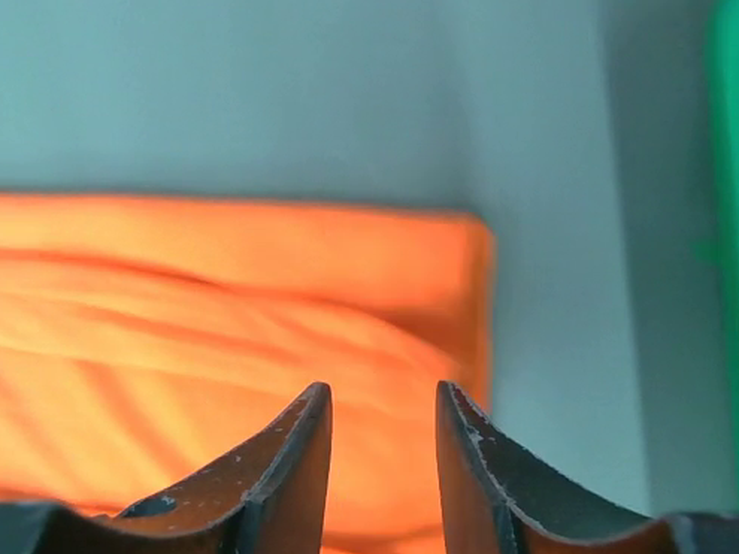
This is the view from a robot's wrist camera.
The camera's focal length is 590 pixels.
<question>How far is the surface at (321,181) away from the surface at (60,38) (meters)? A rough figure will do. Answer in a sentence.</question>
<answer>The segment joining the surface at (321,181) and the surface at (60,38) has a length of 0.12 meters.</answer>
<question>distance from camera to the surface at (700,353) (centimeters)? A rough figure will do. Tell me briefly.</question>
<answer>The surface at (700,353) is at a depth of 18 centimeters.</answer>
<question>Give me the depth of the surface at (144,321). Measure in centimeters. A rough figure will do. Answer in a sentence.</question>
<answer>Along the camera's viewing axis, the surface at (144,321) is 23 centimeters out.</answer>
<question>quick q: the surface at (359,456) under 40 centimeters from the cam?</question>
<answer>Yes</answer>
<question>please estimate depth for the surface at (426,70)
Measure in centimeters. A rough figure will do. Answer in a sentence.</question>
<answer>The range from the camera to the surface at (426,70) is 20 centimeters.</answer>
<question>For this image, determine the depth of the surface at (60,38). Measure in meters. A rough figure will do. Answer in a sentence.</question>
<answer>Looking through the camera, the surface at (60,38) is about 0.23 meters away.</answer>
